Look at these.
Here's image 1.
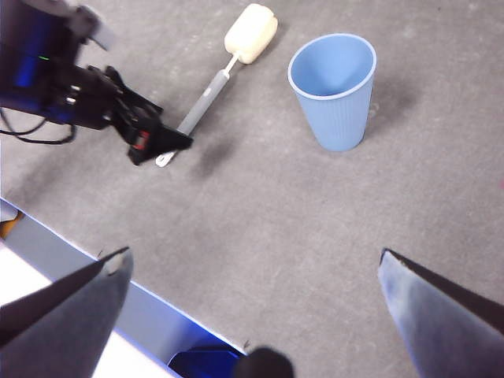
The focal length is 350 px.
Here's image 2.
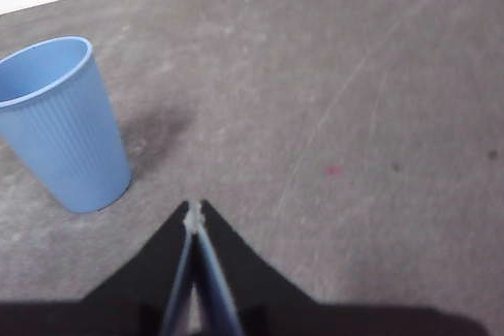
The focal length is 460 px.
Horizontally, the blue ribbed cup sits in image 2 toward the left.
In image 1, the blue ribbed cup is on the right.
